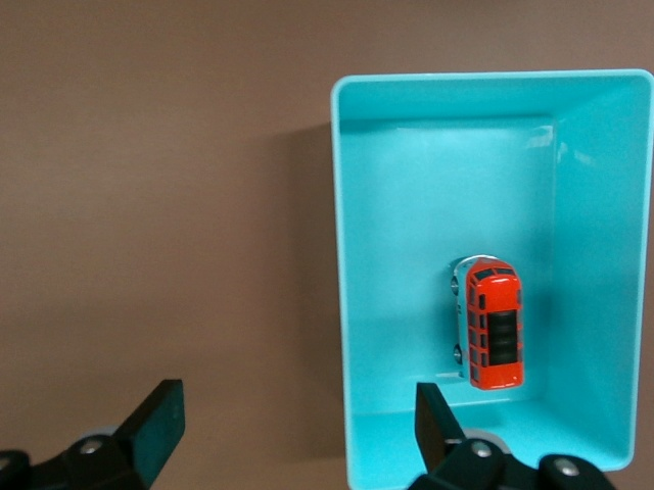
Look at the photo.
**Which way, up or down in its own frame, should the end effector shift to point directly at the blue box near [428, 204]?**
Shift up.

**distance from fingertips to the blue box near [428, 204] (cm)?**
Distance is 27.1 centimetres.

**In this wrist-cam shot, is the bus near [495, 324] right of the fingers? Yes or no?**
Yes.

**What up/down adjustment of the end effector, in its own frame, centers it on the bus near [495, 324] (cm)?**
It's 3.1 centimetres down.

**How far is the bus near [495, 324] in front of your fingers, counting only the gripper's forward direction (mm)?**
184 millimetres ahead.

